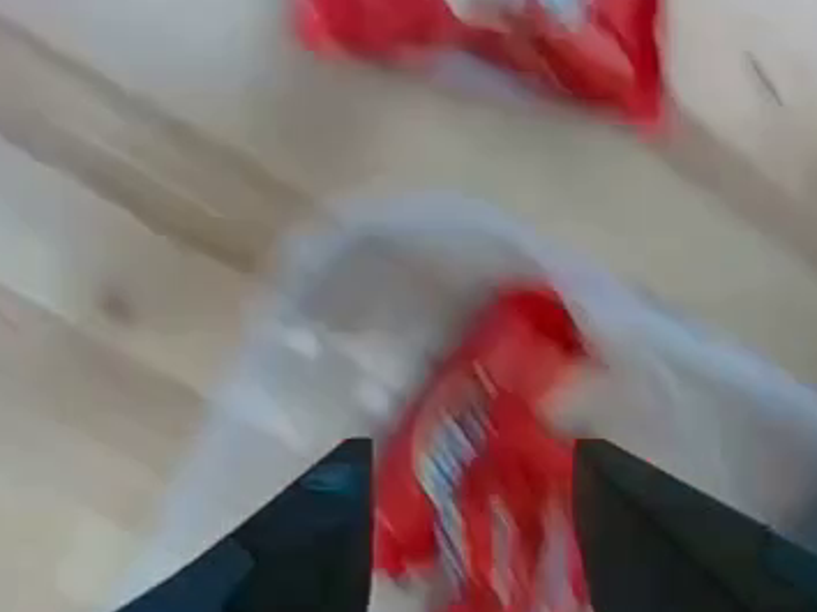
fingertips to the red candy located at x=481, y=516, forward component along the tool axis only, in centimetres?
6.8 cm
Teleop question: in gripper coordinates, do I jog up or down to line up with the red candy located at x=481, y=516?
down
